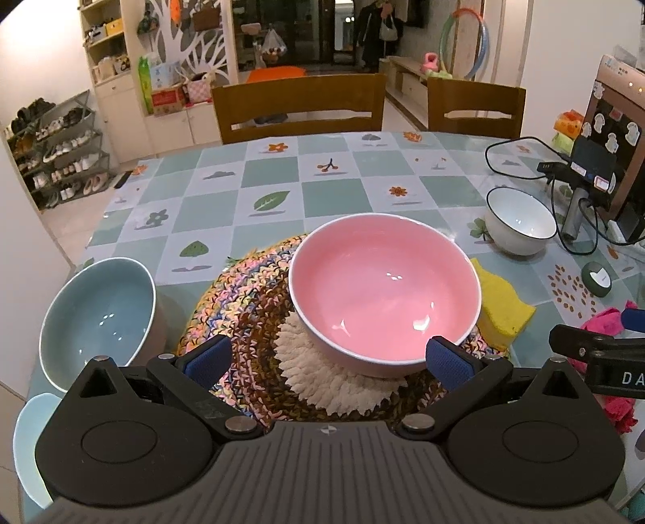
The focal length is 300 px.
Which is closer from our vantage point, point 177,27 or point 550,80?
point 550,80

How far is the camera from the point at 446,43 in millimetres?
2447

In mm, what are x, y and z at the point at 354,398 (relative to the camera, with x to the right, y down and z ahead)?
(21, 114, 240)

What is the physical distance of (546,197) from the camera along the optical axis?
476 millimetres

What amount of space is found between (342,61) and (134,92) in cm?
364.3

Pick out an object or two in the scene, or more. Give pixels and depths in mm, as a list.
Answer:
- woven mat (242, 298): 317 mm

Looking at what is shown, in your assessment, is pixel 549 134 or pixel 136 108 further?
pixel 136 108

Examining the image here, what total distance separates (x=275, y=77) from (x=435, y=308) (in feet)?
9.70

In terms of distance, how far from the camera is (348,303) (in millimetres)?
286

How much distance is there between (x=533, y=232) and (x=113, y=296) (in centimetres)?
54.8

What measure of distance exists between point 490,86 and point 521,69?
446mm

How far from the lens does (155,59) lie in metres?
1.68

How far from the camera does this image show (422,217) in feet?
1.38

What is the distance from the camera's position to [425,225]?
276mm

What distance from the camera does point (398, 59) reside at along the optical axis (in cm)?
322.2

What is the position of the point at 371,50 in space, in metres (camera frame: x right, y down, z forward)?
(0.602, -3.143, 3.582)

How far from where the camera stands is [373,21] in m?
3.29

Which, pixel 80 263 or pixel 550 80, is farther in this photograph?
pixel 550 80
